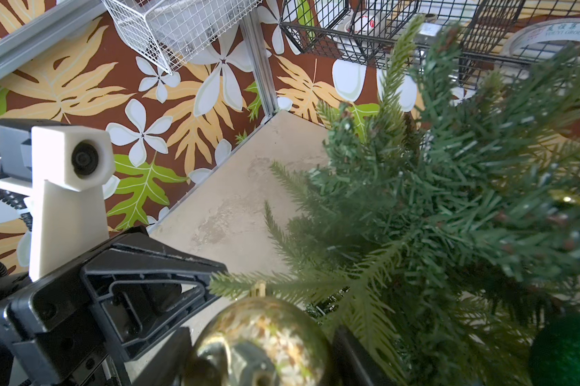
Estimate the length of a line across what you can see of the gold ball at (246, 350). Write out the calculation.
Actual size: about 4.2 cm
Edges: (194, 350), (330, 350)
Size in the image = 330 - 194 = 136 px
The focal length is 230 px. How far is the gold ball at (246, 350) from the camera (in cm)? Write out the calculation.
Depth = focal length * actual size / size in the image = 230 * 4.2 / 136 = 7.1 cm
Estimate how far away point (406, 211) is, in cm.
13.6
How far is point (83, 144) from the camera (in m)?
0.134
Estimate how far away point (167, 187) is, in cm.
67.5
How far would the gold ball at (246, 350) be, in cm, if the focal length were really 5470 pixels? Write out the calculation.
Depth = focal length * actual size / size in the image = 5470 * 4.2 / 136 = 168.9 cm
